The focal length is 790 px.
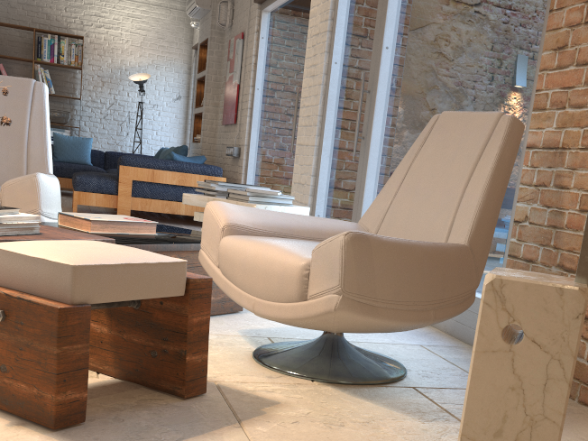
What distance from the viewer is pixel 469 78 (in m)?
4.04

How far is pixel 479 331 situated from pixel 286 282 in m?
0.91

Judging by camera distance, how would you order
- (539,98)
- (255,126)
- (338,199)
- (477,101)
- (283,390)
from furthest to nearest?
(255,126), (338,199), (477,101), (539,98), (283,390)

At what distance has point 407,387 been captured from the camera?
2.68m

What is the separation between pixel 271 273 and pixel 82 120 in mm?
10531

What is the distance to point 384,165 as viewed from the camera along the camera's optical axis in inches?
197

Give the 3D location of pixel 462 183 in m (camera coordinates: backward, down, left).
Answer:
(-2.93, -0.13, -0.62)

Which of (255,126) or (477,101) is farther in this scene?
(255,126)

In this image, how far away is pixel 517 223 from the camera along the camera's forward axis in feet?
10.7

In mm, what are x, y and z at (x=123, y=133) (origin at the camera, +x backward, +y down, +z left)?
(-12694, -1294, 2607)

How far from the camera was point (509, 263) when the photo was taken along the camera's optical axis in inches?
129

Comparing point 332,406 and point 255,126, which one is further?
point 255,126

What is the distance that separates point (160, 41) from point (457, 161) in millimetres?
10353

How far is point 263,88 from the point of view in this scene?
27.5 feet

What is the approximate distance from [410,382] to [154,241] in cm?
120

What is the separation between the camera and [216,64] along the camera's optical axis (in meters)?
10.2

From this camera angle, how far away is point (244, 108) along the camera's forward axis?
8737 mm

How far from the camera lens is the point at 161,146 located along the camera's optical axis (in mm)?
12860

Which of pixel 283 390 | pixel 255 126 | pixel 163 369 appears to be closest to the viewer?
pixel 163 369

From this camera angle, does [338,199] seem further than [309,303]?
Yes

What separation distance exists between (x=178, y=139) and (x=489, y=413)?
11.5m

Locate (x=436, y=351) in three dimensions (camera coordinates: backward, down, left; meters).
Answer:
(-3.35, 0.56, -0.62)

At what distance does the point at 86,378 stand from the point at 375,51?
367cm
